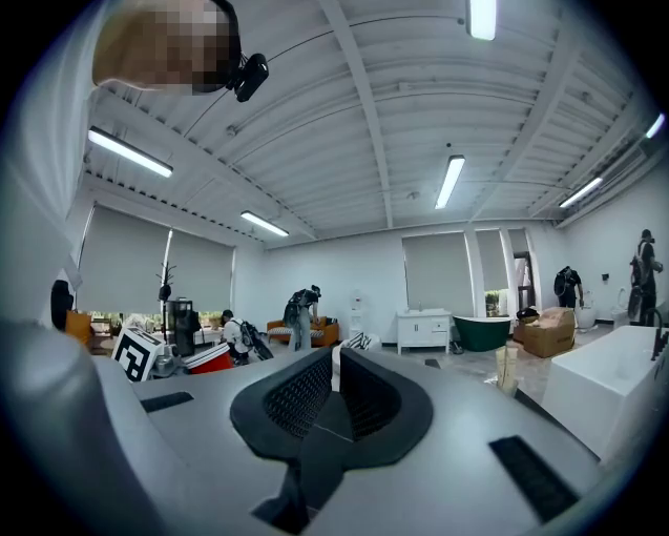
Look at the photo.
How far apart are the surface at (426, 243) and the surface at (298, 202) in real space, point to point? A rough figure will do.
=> roughly 2.9 m
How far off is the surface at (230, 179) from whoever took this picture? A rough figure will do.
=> roughly 1.8 m
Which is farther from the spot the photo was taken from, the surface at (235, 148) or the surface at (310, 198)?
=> the surface at (310, 198)
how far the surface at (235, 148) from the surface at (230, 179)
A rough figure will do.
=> roughly 0.5 m
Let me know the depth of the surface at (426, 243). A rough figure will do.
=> roughly 3.4 m
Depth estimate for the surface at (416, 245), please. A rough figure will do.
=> roughly 3.4 m
